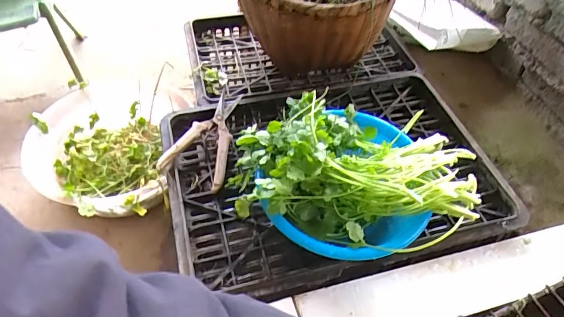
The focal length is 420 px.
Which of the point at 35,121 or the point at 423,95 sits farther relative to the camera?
the point at 35,121

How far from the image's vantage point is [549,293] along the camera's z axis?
52.2 centimetres

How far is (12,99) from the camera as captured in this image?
1062 mm

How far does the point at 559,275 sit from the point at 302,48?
50.8cm

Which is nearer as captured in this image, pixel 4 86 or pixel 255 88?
pixel 255 88

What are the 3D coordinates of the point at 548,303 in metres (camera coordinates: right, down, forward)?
(0.330, 0.179, 0.517)

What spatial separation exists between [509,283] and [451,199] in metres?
0.149

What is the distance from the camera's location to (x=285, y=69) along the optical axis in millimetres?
815

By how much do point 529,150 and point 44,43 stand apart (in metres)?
1.151

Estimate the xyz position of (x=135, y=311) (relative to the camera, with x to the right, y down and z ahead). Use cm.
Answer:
(-5.7, 5.9, 16.3)

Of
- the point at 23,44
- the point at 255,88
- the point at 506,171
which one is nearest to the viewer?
the point at 506,171

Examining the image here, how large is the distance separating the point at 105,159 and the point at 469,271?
69.8 cm

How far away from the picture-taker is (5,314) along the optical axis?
0.391 feet

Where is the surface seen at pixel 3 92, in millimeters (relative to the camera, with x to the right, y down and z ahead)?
(-735, -174, 1103)

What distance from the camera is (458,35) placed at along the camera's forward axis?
0.822 m

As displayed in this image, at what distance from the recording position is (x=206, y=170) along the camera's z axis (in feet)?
2.074

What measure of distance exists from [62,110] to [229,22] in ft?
1.335

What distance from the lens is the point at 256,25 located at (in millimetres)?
742

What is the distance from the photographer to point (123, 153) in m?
0.853

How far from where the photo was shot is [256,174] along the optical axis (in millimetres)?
523

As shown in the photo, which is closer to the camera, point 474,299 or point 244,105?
point 474,299

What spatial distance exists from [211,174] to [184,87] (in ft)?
1.781

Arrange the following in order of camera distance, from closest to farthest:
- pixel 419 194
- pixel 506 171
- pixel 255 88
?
pixel 419 194 → pixel 506 171 → pixel 255 88
